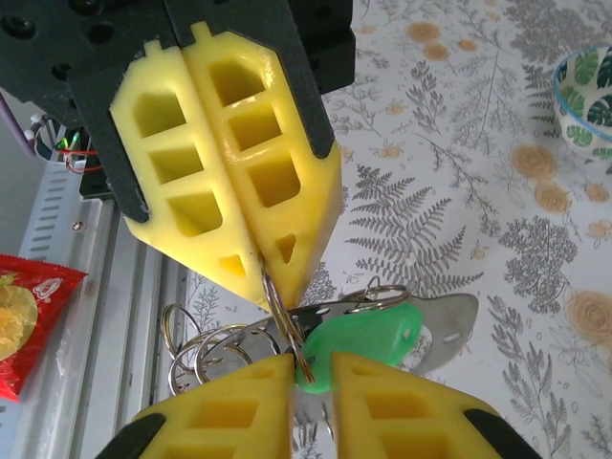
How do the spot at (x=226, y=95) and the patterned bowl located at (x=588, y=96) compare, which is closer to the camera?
the spot at (x=226, y=95)

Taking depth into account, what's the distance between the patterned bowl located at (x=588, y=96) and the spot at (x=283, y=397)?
42.7 cm

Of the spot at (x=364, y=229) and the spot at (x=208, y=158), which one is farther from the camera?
the spot at (x=364, y=229)

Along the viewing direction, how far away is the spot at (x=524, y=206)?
32.2 cm

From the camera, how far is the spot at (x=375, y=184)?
34.4 cm

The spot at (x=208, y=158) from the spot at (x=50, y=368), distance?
28.9 cm

